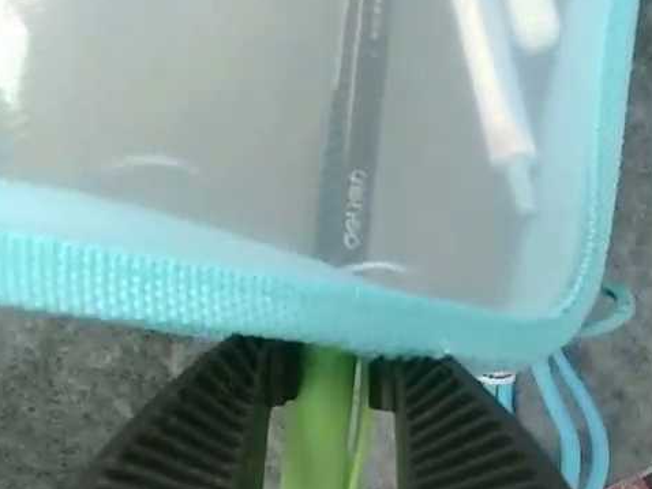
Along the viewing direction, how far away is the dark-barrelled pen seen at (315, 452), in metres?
About 0.117 metres.
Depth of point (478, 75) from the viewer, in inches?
About 6.3 inches.
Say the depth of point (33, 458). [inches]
About 9.4 inches.
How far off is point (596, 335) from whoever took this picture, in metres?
About 0.206 metres.
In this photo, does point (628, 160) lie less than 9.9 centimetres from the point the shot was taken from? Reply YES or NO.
NO.
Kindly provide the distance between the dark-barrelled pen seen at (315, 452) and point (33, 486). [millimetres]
About 173 millimetres.
